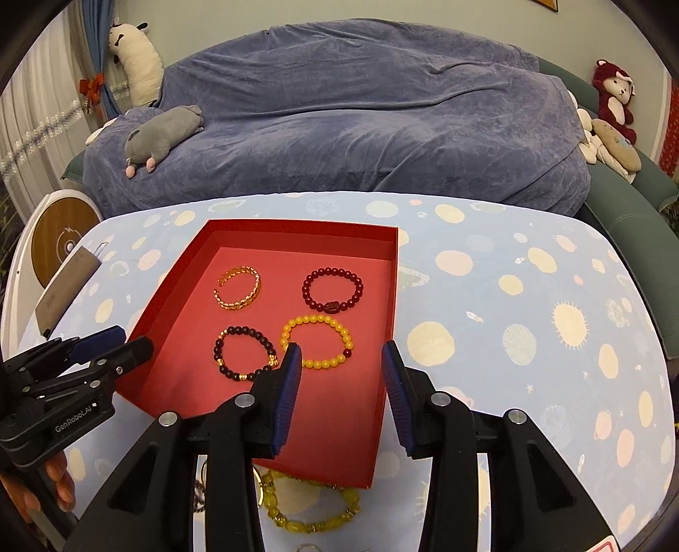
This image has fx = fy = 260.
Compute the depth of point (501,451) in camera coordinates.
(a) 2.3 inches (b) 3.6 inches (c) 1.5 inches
a
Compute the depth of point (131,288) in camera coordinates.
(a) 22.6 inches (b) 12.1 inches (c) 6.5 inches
b
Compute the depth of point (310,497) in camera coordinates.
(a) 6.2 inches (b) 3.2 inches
a
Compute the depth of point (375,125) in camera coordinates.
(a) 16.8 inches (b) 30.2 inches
b
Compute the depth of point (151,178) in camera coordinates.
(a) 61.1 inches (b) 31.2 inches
b
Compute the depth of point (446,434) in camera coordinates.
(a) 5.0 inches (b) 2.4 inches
b
